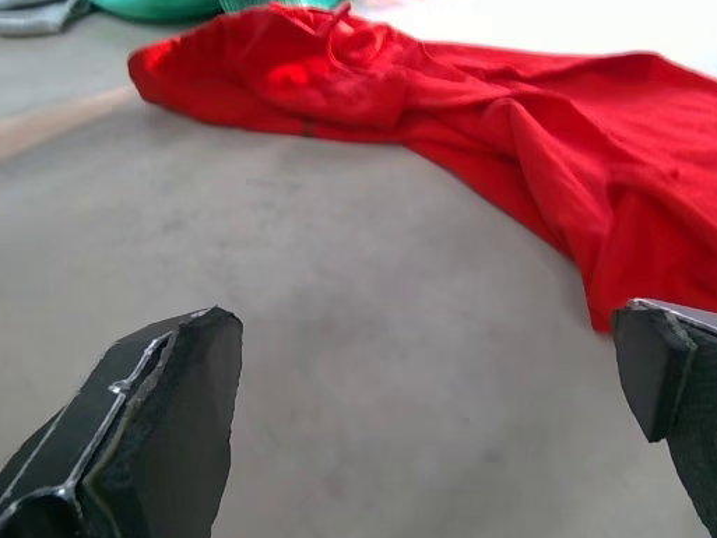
[INFO] real distance point [206, 471] to point [537, 134]: 20.0 cm.
[INFO] Distance (point [62, 302], point [190, 382]): 16.8 cm.
[INFO] more remote of point [17, 204] and point [589, 280]: Point [17, 204].
[INFO] Euclidean point [17, 204]–point [589, 280]: 26.1 cm.
